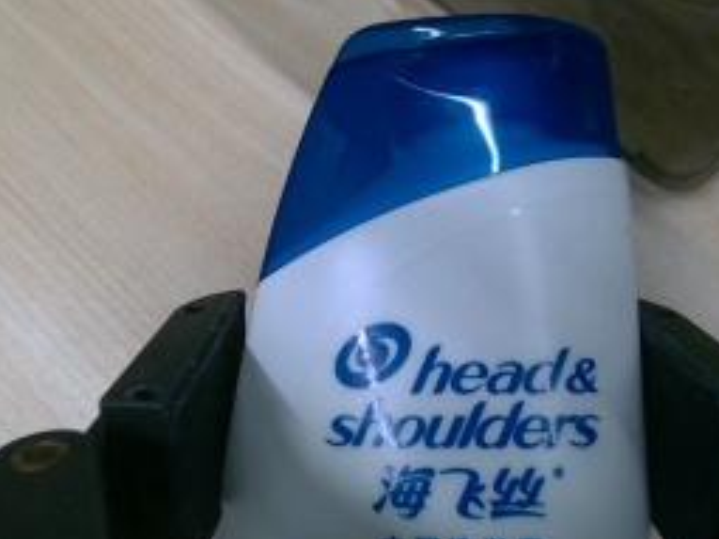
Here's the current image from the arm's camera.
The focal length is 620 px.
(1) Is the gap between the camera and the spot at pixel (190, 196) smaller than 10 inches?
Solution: yes
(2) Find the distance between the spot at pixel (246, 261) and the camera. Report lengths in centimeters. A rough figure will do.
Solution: The spot at pixel (246, 261) sits about 12 centimeters away.
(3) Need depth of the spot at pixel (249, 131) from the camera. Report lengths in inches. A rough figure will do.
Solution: 5 inches.
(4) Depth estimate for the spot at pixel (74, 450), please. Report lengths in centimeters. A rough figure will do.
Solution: It's roughly 6 centimeters from the lens.
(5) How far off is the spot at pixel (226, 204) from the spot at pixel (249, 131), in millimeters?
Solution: Around 16 millimeters.
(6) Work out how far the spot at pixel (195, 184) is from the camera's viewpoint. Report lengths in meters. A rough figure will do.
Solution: Its depth is about 0.12 meters.
